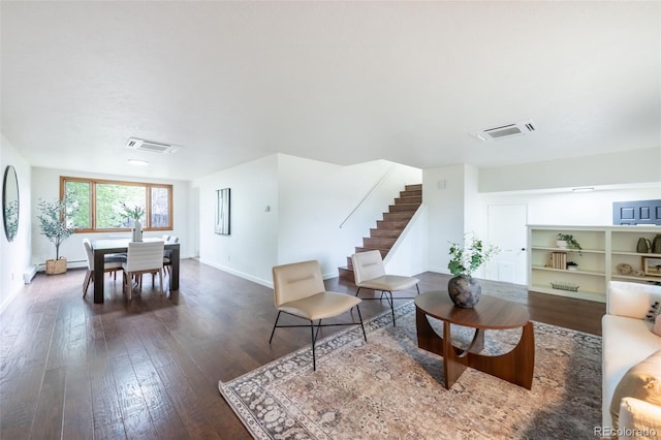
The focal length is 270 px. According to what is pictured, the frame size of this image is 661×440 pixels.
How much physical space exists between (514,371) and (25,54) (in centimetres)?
402

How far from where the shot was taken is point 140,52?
178cm

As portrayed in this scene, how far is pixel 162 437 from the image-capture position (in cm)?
149

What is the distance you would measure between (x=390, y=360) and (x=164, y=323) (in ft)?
8.35

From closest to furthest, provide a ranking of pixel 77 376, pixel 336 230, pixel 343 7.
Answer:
1. pixel 343 7
2. pixel 77 376
3. pixel 336 230

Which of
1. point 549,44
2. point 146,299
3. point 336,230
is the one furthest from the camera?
point 336,230

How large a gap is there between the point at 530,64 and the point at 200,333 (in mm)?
3740

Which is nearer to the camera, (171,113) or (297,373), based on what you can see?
(297,373)

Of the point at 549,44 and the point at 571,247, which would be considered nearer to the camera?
the point at 549,44

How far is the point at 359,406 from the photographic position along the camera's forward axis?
5.66ft

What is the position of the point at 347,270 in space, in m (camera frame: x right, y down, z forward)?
(0.33, 0.96, 5.18)

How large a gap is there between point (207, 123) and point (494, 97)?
9.75 ft

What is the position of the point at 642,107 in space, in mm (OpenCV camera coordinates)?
(3082, -1105, 2656)

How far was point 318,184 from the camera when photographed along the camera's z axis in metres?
5.18

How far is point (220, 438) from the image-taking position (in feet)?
4.87

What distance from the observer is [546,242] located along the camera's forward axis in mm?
4414

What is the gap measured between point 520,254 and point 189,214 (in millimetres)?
8439

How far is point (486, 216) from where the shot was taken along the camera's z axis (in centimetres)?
600

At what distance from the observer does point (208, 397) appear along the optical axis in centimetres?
182

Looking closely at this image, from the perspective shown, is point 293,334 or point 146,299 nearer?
point 293,334

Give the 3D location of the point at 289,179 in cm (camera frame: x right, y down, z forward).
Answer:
(-70, -70, 465)

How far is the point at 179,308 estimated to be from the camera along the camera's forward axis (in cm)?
362

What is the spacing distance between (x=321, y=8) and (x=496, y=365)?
8.67 feet
